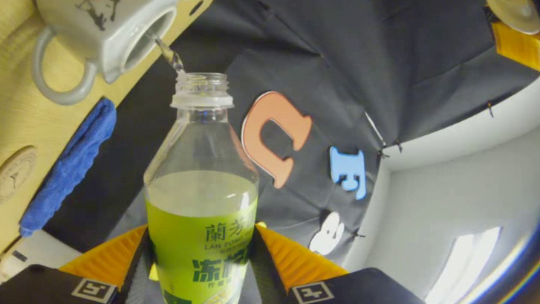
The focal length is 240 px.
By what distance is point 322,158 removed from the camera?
3.608 ft

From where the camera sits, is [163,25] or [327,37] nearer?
[163,25]

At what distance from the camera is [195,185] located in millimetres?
103

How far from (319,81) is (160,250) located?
1115 millimetres

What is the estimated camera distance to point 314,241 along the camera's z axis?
3.514 ft

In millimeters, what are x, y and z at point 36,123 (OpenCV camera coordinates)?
(-237, -25, 158)

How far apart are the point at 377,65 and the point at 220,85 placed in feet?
3.903

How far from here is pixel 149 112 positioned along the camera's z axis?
1.924 ft

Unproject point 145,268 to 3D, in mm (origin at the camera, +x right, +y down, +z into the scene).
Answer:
(-58, 73, 100)

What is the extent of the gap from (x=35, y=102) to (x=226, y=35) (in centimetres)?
76.3

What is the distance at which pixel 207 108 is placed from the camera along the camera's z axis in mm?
108

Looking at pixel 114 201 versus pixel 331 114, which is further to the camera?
pixel 331 114

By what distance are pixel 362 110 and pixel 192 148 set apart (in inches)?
56.43

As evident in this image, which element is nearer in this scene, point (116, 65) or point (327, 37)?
point (116, 65)

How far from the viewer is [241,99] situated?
2.599 feet

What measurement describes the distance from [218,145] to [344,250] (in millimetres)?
1455

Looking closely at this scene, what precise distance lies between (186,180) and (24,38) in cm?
14.6

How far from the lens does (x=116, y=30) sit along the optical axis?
0.071 meters

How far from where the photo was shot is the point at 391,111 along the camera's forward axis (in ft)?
4.377

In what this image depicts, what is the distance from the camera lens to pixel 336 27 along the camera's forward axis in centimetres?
89.4

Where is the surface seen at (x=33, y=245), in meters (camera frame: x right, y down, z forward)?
(-0.474, 0.266, 0.285)

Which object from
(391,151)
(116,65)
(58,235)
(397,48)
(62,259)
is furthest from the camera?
(391,151)

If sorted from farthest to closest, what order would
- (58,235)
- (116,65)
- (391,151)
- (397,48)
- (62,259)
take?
(391,151) → (397,48) → (58,235) → (62,259) → (116,65)
